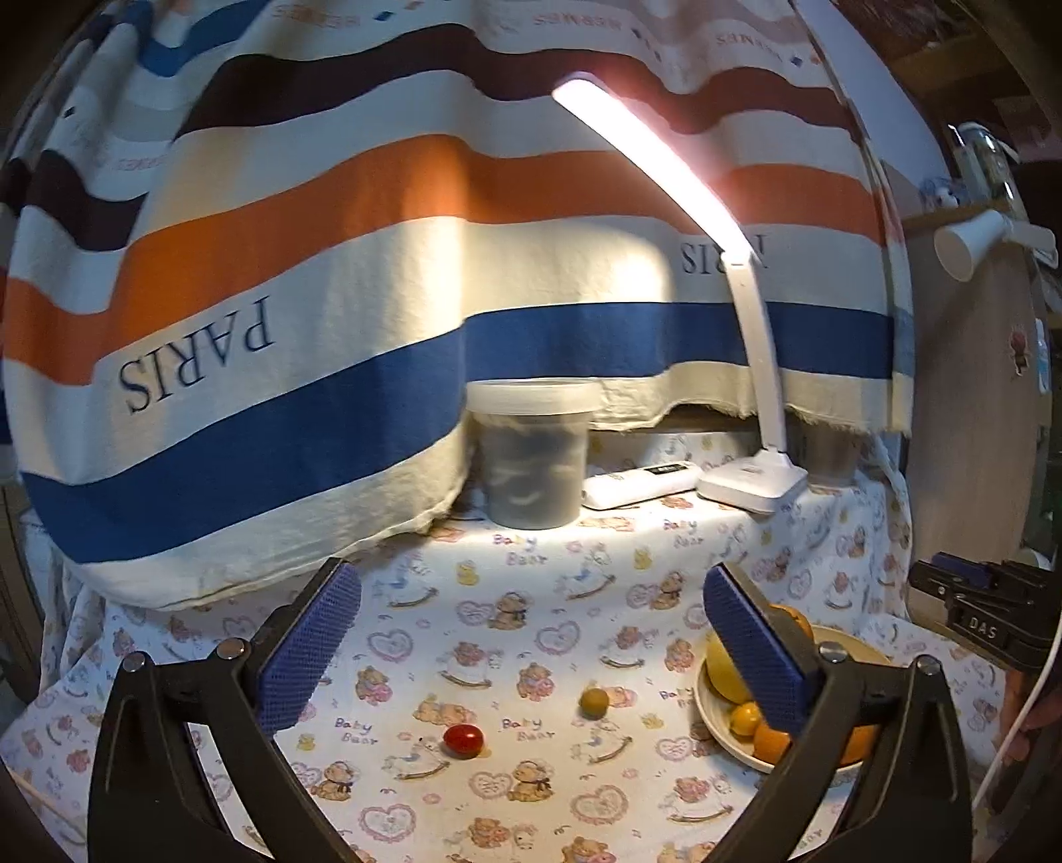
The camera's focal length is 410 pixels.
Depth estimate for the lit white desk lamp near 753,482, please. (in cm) 32.9 cm, roughly.
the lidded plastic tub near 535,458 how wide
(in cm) Just about 8.5 cm.
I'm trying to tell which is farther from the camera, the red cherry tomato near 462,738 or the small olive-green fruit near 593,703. That would be the small olive-green fruit.
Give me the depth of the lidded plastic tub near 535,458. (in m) Looks like 0.292 m.
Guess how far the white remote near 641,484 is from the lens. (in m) Close to 0.354 m.
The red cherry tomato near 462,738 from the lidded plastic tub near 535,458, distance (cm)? It's about 21.1 cm.
